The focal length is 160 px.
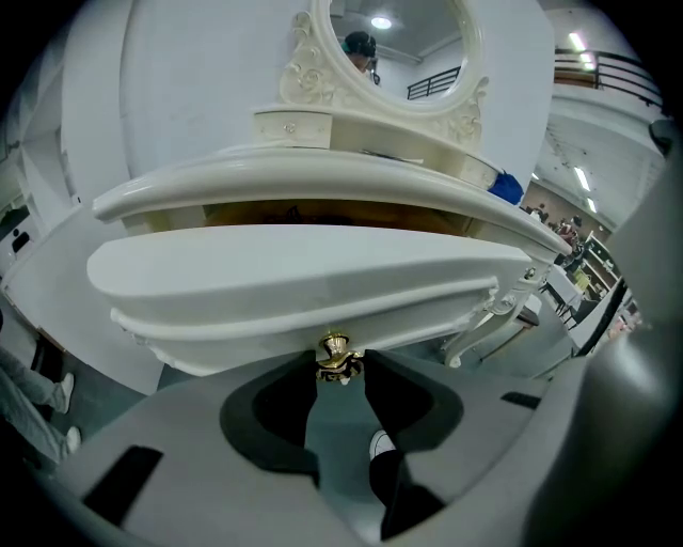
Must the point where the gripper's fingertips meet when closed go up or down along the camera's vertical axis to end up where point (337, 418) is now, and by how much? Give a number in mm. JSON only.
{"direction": "down", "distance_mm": 529}

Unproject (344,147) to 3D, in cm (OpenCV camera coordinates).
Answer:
(1.1, -34.4, 37.4)

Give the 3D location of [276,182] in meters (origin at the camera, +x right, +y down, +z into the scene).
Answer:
(-0.040, -0.059, 0.091)

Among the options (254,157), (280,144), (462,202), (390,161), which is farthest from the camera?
(280,144)

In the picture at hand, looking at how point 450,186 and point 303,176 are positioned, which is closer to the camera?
point 303,176

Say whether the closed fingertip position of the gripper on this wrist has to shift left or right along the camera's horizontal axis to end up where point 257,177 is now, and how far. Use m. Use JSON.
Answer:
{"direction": "left", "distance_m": 0.060}

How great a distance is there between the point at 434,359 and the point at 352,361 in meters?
0.890

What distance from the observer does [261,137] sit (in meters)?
0.270

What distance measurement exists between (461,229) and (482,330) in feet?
1.976

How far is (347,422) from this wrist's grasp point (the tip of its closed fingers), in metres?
0.681

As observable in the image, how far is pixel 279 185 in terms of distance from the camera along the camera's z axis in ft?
0.304

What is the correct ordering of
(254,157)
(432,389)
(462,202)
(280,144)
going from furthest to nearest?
(280,144)
(462,202)
(254,157)
(432,389)

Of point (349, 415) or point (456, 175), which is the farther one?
point (349, 415)

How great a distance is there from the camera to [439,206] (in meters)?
0.130

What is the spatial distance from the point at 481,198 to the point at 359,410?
0.779 m

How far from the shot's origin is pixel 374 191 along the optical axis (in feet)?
0.358

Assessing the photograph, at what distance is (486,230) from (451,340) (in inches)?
29.32

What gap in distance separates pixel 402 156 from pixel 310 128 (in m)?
0.296

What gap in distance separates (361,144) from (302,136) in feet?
0.593

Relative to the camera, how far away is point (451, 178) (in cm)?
12.1

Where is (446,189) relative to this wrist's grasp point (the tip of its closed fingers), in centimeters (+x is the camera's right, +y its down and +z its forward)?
(8.5, -12.8, 0.8)

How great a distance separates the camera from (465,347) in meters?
0.582

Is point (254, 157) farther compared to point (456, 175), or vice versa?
point (456, 175)

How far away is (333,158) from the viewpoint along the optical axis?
0.093 meters

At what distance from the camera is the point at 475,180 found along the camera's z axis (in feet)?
1.205

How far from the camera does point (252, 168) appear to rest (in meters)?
0.082

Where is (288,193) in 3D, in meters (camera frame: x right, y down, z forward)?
(-0.035, -0.054, 0.100)
